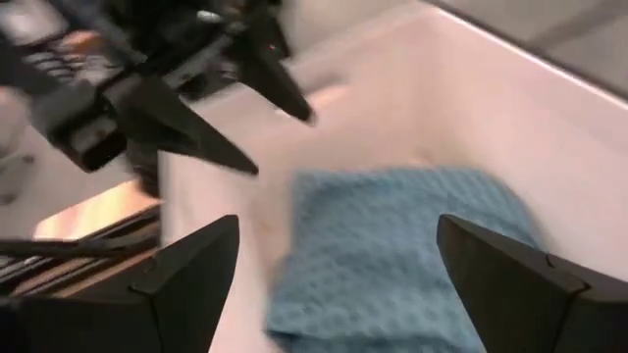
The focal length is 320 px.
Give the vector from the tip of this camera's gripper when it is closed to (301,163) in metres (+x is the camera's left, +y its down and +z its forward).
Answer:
(0.024, -0.032, 0.259)

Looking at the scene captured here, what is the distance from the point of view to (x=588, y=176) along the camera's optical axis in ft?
0.662

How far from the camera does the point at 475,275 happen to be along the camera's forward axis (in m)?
0.086

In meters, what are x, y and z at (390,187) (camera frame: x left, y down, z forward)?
(-0.079, 0.013, 0.328)

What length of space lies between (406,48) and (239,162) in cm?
22.1

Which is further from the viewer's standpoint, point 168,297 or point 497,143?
point 497,143

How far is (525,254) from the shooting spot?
0.243 ft

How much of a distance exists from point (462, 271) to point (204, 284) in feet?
0.235

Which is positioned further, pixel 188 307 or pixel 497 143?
pixel 497 143

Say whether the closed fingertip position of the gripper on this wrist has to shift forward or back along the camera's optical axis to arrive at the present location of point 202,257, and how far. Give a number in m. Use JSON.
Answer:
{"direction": "back", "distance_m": 0.031}

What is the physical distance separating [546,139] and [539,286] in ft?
0.661

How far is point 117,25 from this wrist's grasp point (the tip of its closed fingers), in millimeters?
163

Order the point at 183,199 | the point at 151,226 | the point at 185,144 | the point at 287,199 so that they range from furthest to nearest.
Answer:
the point at 151,226 → the point at 287,199 → the point at 183,199 → the point at 185,144

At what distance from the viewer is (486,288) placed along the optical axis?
0.082m

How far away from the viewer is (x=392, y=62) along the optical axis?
32.3 cm

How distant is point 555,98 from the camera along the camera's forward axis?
0.204 m

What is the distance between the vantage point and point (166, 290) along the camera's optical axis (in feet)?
0.205

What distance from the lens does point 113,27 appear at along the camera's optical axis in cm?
16.9

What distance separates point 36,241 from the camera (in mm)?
444

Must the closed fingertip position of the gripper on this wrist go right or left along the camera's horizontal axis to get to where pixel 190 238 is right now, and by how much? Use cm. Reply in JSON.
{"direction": "left", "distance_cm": 4.3}

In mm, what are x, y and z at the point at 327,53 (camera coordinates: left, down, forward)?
(-14, -117, 305)

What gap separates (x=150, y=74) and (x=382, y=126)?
255 mm

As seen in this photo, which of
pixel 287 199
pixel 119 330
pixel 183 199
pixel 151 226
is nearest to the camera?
pixel 119 330

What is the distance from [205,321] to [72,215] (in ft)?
2.221

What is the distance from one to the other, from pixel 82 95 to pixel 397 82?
27.8 cm

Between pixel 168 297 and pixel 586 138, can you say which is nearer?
pixel 168 297

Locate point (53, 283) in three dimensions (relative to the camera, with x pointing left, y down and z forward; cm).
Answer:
(41.2, 17.3, 50.0)
